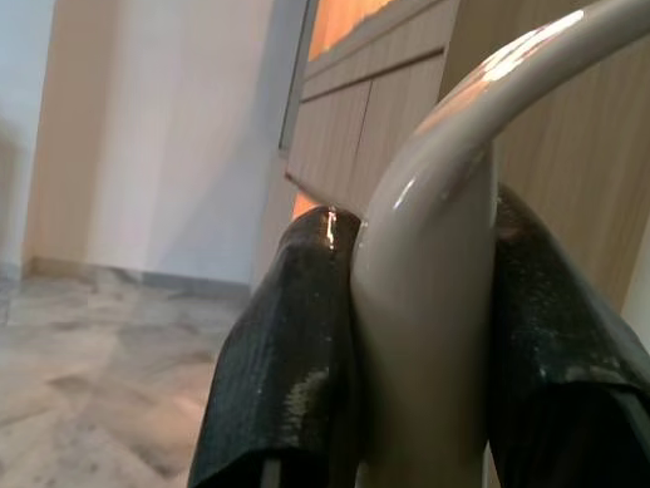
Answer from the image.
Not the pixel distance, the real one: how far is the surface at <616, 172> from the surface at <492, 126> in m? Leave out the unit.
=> 0.917
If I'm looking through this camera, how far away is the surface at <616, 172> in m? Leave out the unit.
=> 0.842
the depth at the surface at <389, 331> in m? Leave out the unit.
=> 0.067
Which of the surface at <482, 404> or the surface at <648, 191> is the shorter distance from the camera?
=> surface at <482, 404>
